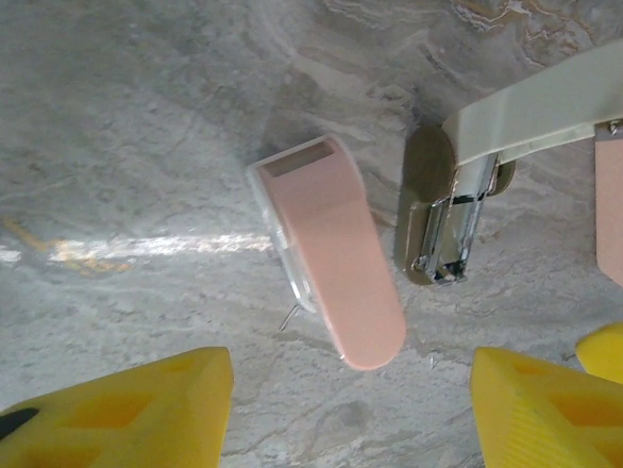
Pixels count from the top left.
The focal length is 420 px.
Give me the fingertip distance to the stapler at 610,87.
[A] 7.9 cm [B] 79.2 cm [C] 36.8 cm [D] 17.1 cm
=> [A]
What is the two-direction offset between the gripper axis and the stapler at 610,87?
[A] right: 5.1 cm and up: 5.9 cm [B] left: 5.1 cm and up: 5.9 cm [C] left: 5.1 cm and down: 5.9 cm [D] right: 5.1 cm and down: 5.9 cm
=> [A]
